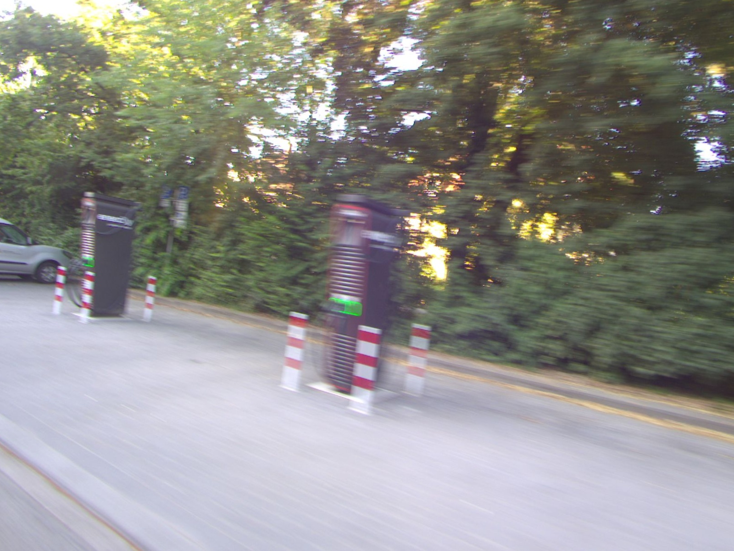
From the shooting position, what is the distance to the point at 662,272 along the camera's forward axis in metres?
6.66

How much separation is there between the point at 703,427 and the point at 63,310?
38.2 feet

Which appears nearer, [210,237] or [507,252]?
[507,252]

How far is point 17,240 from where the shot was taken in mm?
13643

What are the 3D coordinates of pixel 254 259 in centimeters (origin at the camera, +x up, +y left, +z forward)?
(38, 290, 1187)

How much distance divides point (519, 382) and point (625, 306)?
2.08 m

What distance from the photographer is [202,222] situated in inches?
544

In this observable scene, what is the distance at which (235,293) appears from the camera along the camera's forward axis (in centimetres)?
1272

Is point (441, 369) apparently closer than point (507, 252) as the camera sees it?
Yes

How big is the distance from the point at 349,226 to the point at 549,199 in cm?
481

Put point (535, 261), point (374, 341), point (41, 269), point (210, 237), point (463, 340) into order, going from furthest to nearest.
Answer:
point (41, 269) → point (210, 237) → point (463, 340) → point (535, 261) → point (374, 341)

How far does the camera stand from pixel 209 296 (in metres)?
13.1

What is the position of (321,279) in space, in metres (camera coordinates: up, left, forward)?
(-0.10, 1.05, 10.78)

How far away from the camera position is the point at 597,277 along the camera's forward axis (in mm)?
7640

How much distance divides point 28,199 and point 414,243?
1858 cm

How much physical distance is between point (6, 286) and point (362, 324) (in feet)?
40.0

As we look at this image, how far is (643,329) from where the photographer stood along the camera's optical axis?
22.9ft

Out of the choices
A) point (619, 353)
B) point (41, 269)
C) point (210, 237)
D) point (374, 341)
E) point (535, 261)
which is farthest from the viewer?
point (41, 269)

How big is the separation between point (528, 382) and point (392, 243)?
10.8 ft

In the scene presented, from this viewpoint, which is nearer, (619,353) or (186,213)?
(619,353)

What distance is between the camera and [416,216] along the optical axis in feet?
31.7

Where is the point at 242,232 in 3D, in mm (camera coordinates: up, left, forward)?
(1096, 3288, 12245)

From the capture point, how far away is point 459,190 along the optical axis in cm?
901
